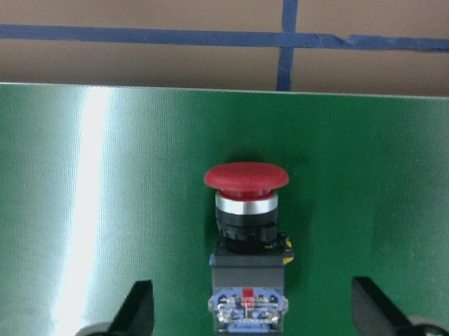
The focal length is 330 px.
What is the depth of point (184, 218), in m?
0.180
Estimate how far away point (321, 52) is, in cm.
22.7
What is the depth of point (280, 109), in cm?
16.7
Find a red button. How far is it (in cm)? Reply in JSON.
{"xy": [250, 181], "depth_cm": 15.1}
